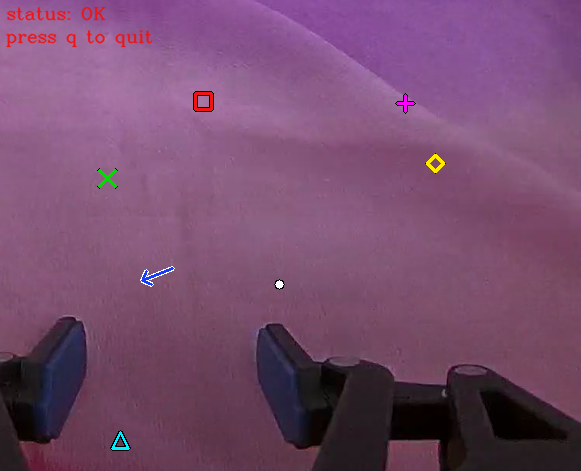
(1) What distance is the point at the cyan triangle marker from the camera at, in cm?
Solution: 17.1 centimetres
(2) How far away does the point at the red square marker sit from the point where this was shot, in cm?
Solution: 22.5 centimetres
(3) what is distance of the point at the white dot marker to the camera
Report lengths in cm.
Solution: 19.9 centimetres
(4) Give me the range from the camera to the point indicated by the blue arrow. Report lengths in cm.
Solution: 19.3 centimetres
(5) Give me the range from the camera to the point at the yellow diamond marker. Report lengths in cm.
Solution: 22.7 centimetres
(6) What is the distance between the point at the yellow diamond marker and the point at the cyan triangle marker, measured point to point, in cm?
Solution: 15.6 centimetres
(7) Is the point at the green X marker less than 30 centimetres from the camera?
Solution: yes
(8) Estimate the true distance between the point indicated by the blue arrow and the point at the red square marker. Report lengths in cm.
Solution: 7.8 centimetres
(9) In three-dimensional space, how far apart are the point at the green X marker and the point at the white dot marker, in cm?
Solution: 7.5 centimetres
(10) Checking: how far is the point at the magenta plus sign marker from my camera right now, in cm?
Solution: 23.8 centimetres
